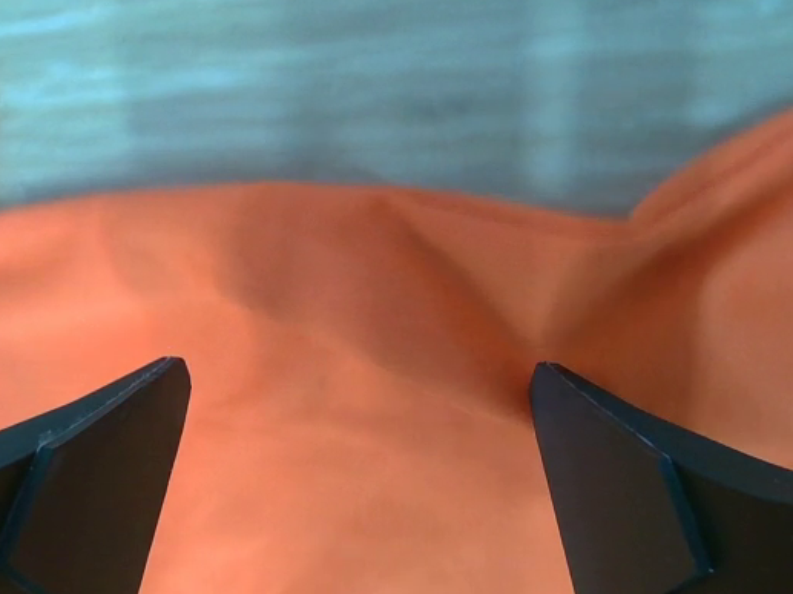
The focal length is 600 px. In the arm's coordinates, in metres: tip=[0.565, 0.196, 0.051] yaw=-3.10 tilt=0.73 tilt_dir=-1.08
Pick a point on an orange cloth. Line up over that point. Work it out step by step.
Orange cloth: pixel (358, 518)
Where the gripper would land: (374, 354)
Gap right in the image ≈ -0.008 m
Gap up in the image ≈ -0.057 m
Image right, in the arm's axes = (cos(yaw), sin(yaw)) = (cos(-3.10), sin(-3.10)) = (-0.999, -0.042)
Image up, in the arm's axes = (-sin(yaw), cos(yaw)) = (0.042, -0.999)
Move = gap right × image right + gap up × image up = -0.008 × (-0.999, -0.042) + (-0.057) × (0.042, -0.999) = (0.006, 0.057) m
Goal = tip + move = (0.565, 0.196) + (0.006, 0.057) = (0.571, 0.253) m
Length of the move = √(0.006² + 0.057²) = 0.057 m
Lined up already (within 0.02 m)? 0.057 ≥ 0.02, so no
